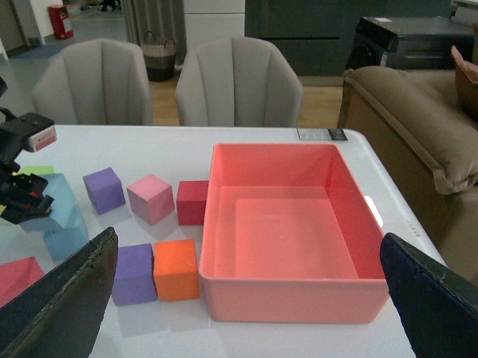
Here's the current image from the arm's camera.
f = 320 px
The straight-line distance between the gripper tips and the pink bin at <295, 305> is 13.6 in.
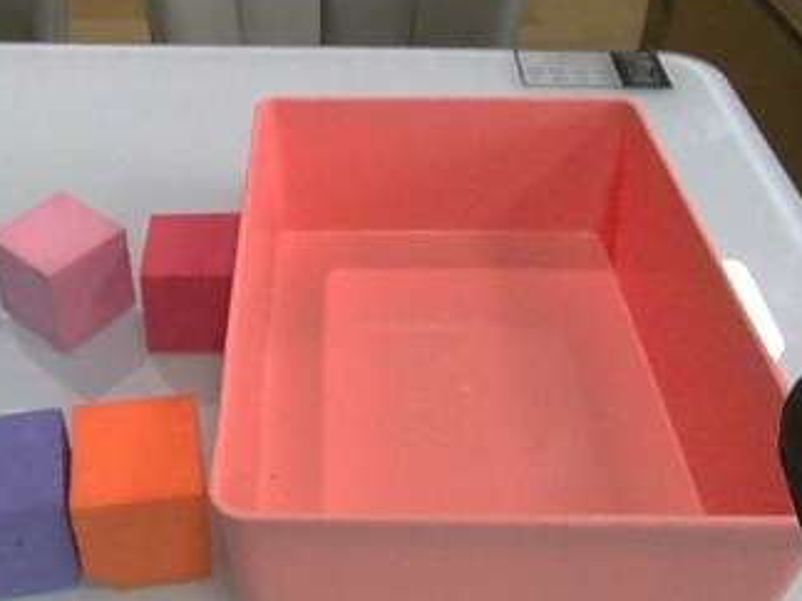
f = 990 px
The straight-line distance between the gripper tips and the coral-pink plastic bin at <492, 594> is 13.5 in.
